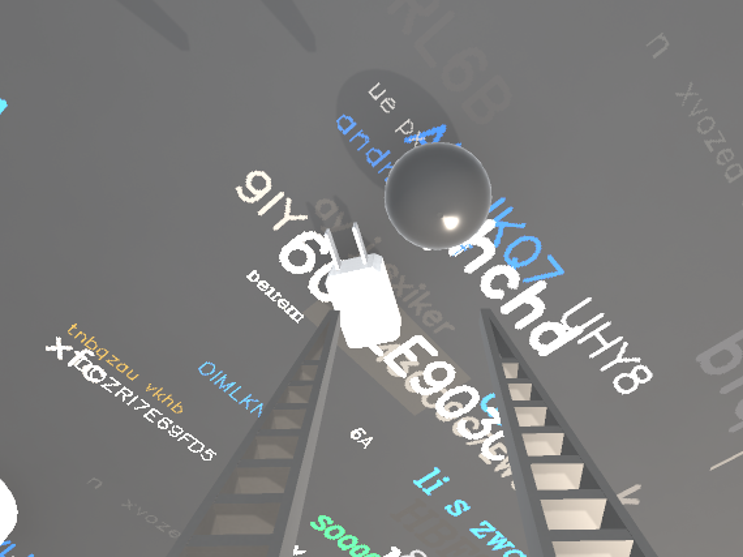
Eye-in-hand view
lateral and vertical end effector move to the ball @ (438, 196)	1.0 centimetres right and 2.3 centimetres up
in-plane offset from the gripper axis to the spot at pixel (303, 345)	5.5 centimetres left and 7.1 centimetres down
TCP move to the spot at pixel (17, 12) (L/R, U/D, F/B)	15.0 centimetres left, 8.3 centimetres up and 8.7 centimetres forward
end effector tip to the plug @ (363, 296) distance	7.4 centimetres
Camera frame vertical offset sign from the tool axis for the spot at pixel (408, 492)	down
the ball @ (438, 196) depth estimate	17.7 centimetres
